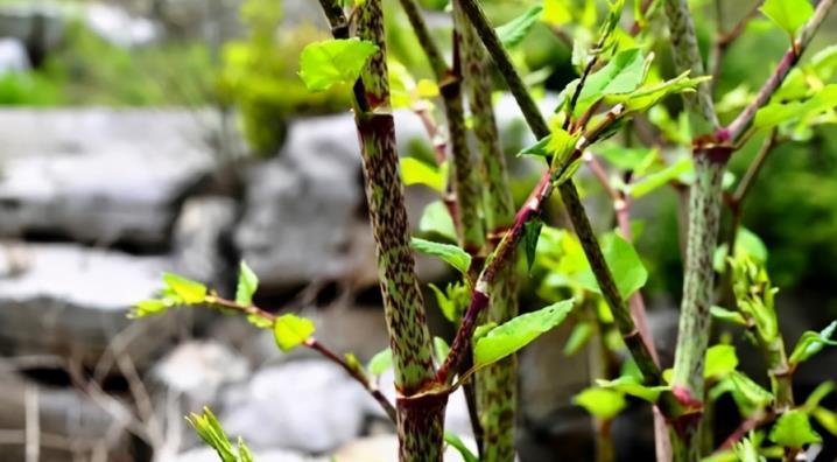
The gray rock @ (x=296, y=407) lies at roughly 3.47m from the camera.
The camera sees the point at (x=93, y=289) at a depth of 4.30m.
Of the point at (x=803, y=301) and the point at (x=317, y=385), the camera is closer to the point at (x=803, y=301).
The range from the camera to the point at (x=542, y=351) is 3.49m.
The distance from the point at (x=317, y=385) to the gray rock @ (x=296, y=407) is 0.14m.
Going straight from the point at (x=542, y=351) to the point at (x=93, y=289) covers 1.70m.
